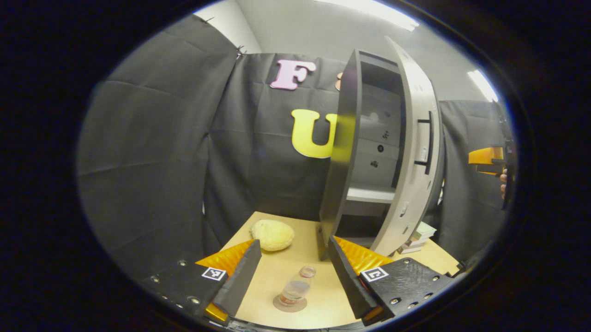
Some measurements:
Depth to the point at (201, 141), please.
77.2 centimetres
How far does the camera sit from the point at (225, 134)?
84.5 centimetres
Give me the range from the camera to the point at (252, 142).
87.0 centimetres
